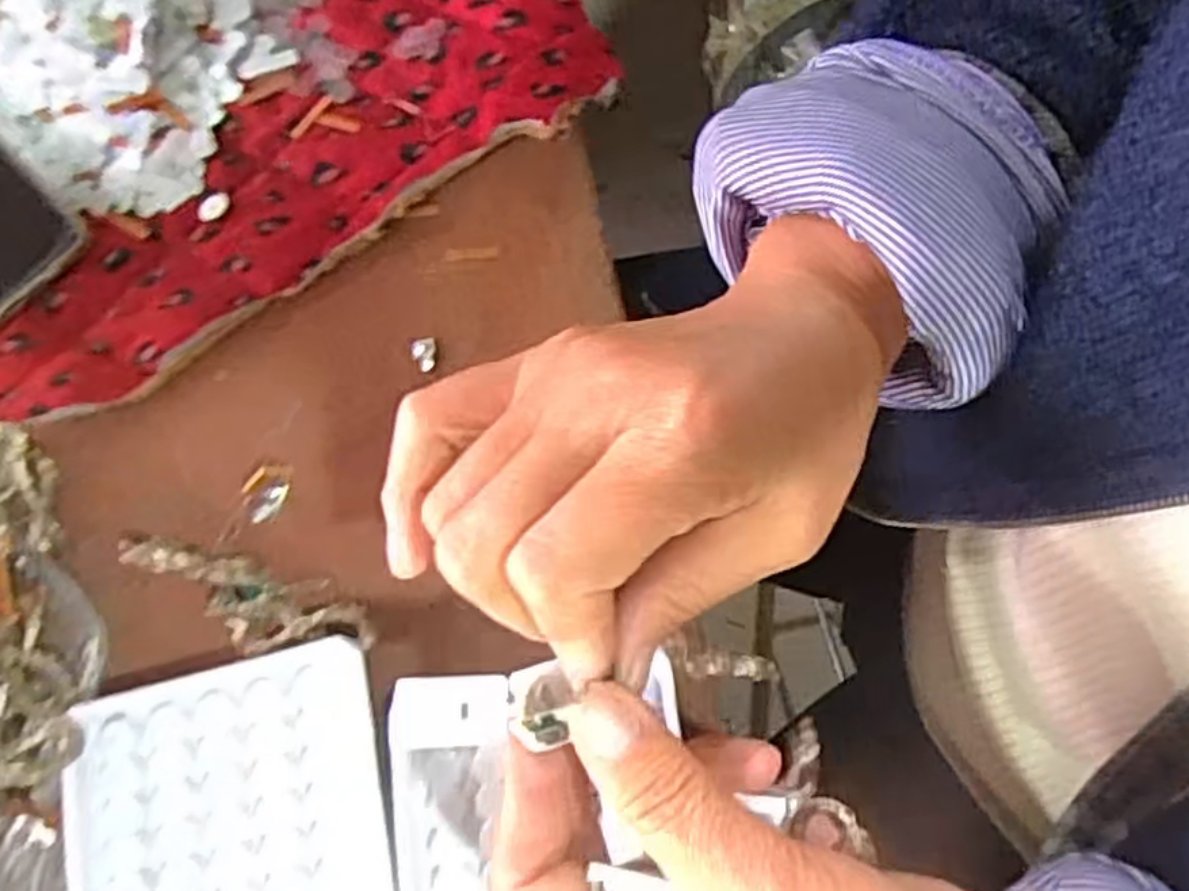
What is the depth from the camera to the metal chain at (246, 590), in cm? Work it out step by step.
Opposite edges: (117, 550), (371, 646)
Actual size parallel to the image plane ~ 9.3 cm
Size in pixels = sqrt((371 - 117)**2 + (646 - 550)**2) = 272 px
Focal length ~ 930 px
Depth = focal length * actual size / size in pixels = 930 * 9.3 / 272 = 31.8 cm
